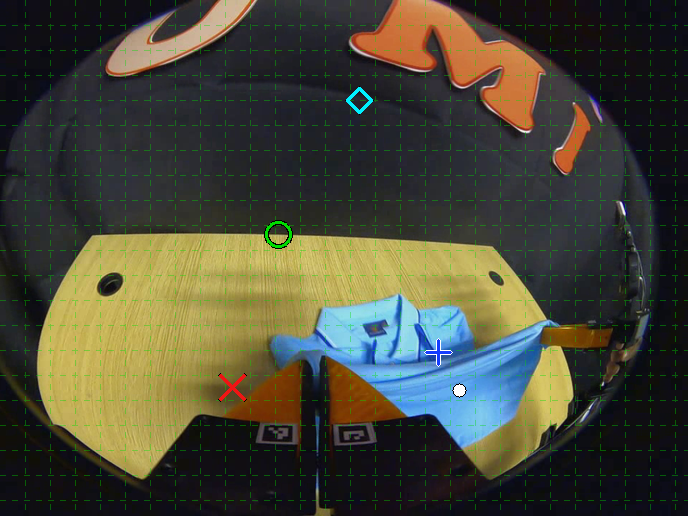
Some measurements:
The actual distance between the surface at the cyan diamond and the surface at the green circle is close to 302 mm.
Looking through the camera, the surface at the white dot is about 230 mm away.
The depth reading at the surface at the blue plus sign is 303 mm.
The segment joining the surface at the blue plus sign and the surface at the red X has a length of 290 mm.
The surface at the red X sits 200 mm from the camera.
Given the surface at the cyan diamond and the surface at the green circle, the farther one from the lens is the surface at the green circle.
